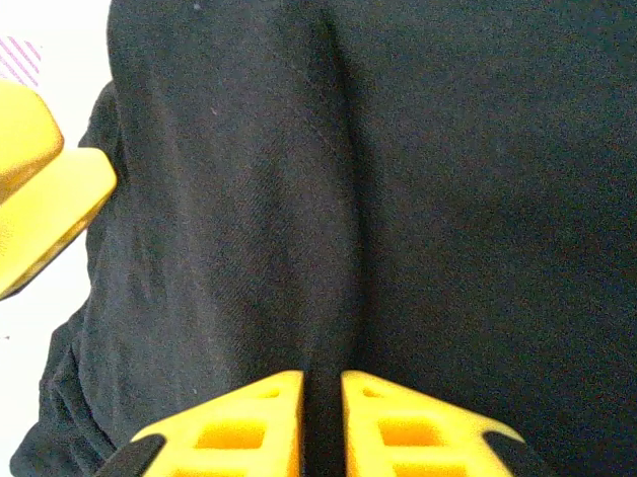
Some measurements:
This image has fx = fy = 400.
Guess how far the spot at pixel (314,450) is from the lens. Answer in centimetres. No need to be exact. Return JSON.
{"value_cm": 9}
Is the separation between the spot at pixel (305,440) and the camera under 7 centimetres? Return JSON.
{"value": false}
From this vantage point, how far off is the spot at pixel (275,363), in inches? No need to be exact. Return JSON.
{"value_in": 4}
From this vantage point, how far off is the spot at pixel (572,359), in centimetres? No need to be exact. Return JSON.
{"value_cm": 7}
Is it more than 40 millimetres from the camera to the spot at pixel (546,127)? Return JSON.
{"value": true}
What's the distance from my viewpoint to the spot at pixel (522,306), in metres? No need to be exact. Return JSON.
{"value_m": 0.07}
